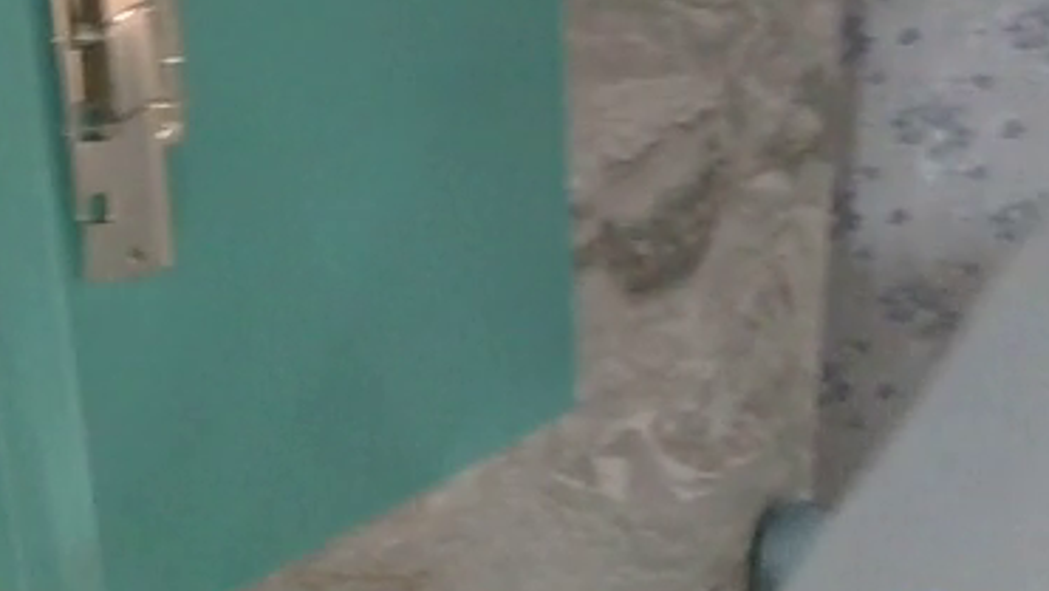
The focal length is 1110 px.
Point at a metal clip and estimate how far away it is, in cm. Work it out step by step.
Pixel: (117, 43)
Opposite edges: (54, 20), (175, 7)
Size in the image = √((175 - 54)² + (20 - 7)²) = 122 px
Physical size ≈ 3.4 cm
Depth = focal length · physical size / size in the image = 1110 · 3.4 / 122 = 30.9 cm
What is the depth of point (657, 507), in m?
0.55
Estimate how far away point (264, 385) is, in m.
0.35
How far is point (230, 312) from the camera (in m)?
0.34
